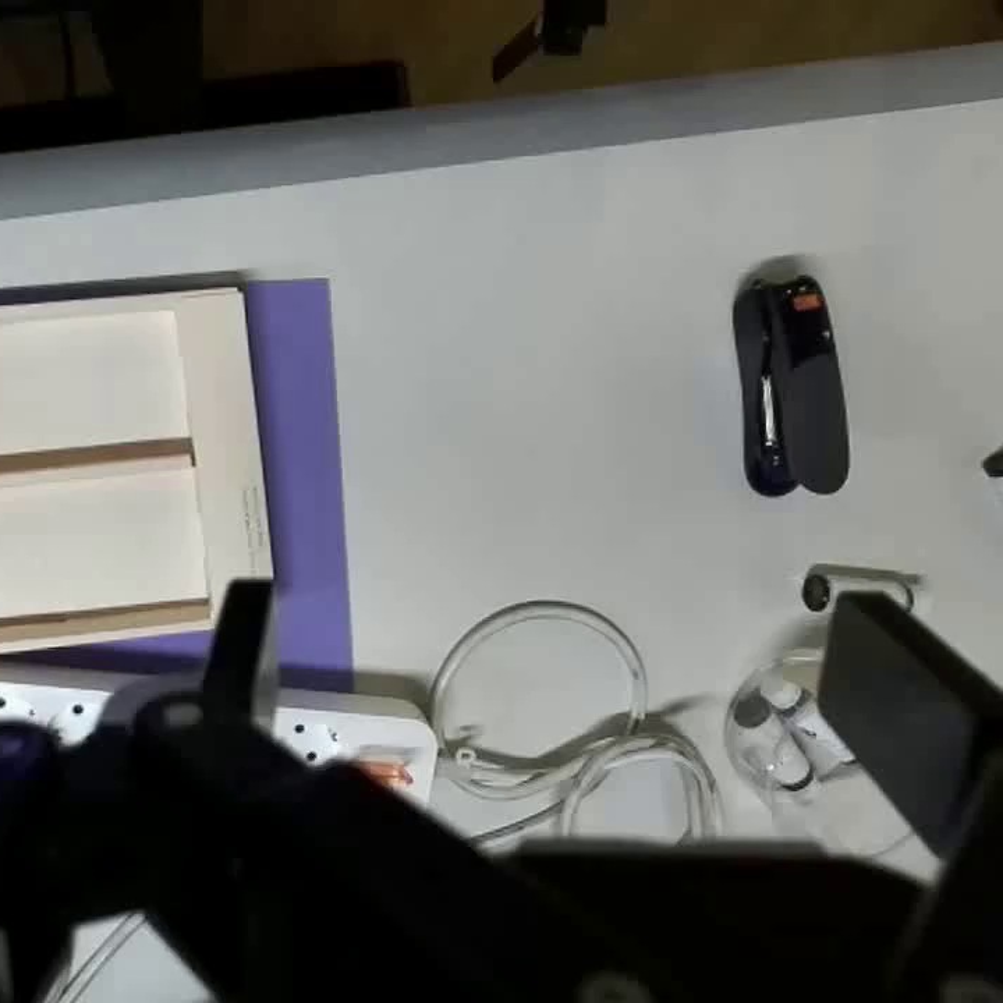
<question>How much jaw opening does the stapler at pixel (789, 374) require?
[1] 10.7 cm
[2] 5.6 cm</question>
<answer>2</answer>
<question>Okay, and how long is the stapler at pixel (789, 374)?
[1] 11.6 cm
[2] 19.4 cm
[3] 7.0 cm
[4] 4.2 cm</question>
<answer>1</answer>
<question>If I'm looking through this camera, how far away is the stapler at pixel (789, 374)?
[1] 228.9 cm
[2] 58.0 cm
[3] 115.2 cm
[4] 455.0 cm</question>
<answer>2</answer>
